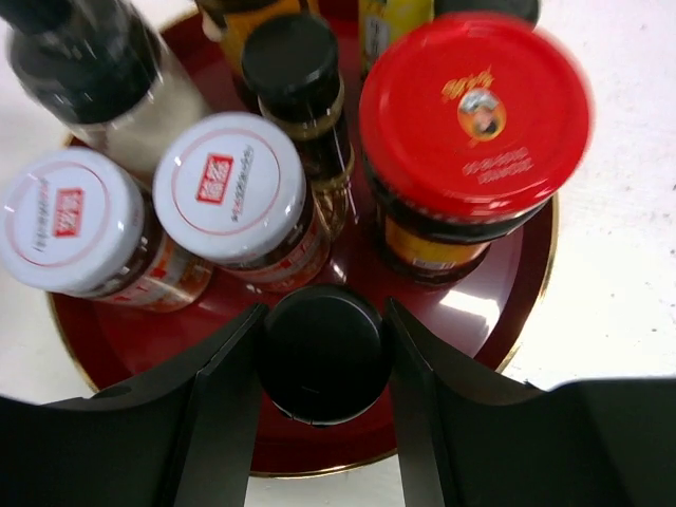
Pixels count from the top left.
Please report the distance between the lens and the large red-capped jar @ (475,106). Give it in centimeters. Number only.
11.7

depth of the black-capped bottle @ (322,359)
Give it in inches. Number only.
4.5

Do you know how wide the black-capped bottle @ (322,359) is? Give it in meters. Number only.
0.037

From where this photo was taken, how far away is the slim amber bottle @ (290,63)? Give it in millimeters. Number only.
163

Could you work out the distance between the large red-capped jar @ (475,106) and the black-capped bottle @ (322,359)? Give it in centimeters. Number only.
8.3

